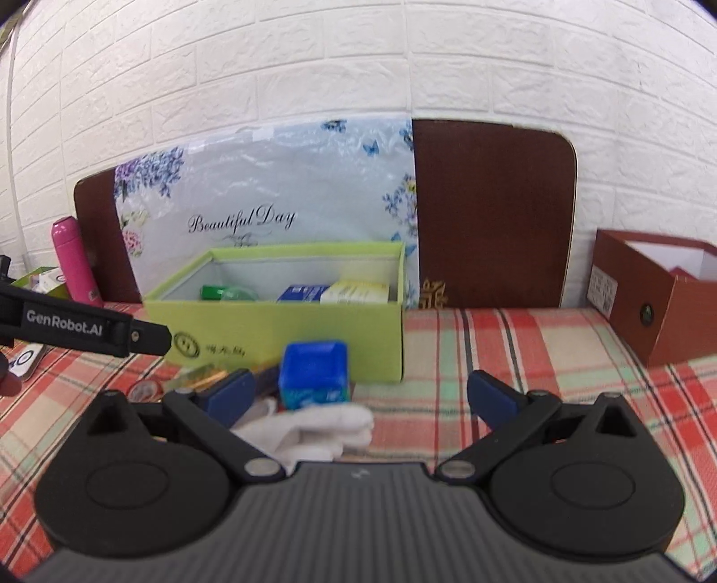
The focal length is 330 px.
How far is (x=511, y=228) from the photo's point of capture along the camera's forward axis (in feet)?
1.239

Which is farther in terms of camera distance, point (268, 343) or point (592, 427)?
point (268, 343)

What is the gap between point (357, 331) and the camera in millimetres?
279

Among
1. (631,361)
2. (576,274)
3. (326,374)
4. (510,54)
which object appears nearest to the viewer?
(326,374)

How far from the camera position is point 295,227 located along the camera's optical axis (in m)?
0.417

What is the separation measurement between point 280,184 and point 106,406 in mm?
370

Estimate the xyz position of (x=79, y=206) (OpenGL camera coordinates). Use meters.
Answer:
(-0.552, 0.167, -0.464)

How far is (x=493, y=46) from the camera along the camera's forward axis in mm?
305

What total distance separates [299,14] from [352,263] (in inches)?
13.70

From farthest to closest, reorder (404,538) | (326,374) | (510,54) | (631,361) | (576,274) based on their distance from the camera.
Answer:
1. (576,274)
2. (510,54)
3. (631,361)
4. (326,374)
5. (404,538)

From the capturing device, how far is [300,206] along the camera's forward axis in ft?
1.327

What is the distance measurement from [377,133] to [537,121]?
8.14 inches

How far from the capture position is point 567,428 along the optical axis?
0.240ft

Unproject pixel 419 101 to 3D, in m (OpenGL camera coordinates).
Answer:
(0.072, 0.231, -0.353)

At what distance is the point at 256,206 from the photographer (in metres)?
0.412

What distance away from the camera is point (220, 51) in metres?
0.345

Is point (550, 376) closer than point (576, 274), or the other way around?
point (550, 376)

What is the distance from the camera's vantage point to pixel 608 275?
0.342 metres

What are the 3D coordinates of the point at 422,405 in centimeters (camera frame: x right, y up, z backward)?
(5.5, -10.0, -27.9)

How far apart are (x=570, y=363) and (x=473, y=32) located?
40.3 cm

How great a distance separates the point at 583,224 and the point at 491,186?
15.5 centimetres

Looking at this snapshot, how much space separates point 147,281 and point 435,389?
49.1 centimetres

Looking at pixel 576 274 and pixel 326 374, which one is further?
pixel 576 274
